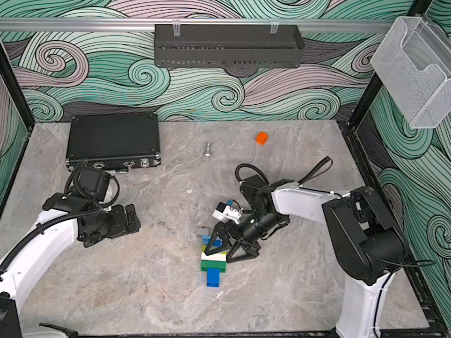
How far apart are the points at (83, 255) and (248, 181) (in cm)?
48.2
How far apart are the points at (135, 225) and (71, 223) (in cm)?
22.2
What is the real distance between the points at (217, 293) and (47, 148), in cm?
73.0
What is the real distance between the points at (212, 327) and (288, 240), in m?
0.32
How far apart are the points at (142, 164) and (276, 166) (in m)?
0.44
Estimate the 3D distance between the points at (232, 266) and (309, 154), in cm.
49.1
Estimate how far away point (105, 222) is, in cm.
72.5
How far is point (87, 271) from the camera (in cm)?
88.8
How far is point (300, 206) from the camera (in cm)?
65.6
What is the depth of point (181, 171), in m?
1.10
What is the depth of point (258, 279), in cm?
87.7
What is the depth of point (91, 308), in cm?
83.3
